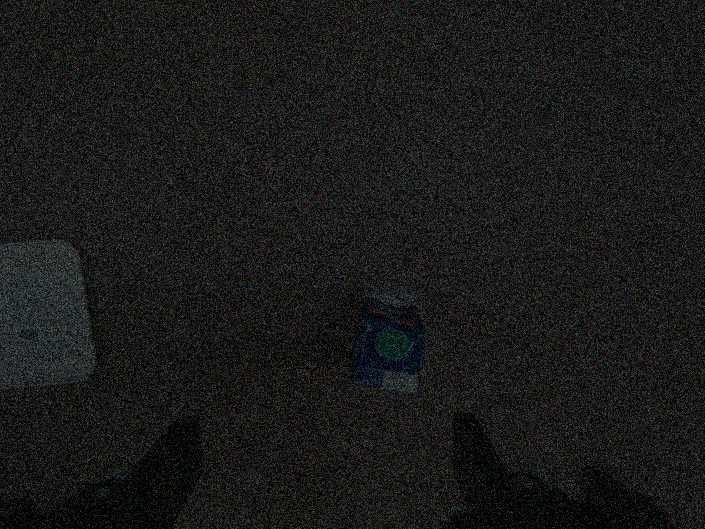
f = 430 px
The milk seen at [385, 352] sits 276 millimetres from the gripper's fingertips.
